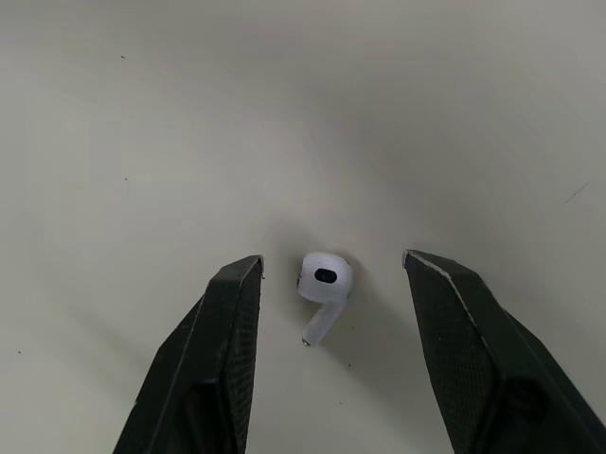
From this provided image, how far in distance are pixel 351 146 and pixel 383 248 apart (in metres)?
0.032

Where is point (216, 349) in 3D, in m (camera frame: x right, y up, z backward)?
(-0.015, -0.021, -0.064)

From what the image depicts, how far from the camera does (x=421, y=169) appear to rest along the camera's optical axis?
106 millimetres

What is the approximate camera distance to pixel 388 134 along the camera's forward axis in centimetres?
10.6

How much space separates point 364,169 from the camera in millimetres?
107

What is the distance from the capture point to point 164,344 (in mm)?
67

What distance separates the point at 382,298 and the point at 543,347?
2.03 inches

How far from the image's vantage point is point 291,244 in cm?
11.5

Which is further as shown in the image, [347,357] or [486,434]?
[347,357]

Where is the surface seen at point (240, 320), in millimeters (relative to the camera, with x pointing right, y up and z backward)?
(-13, -18, -73)

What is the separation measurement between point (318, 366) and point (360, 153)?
2.63 inches

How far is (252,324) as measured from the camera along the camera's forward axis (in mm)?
89

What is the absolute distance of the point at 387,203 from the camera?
0.108 metres

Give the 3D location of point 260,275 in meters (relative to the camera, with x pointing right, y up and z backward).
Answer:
(-0.013, -0.014, -0.112)

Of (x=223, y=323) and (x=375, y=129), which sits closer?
(x=223, y=323)

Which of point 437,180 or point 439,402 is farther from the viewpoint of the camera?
point 437,180

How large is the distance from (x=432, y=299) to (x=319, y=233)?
40 mm

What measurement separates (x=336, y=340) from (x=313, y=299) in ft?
0.055

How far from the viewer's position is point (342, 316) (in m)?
0.115

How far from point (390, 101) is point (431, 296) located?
2.18 inches

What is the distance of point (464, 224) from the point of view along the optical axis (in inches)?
4.18
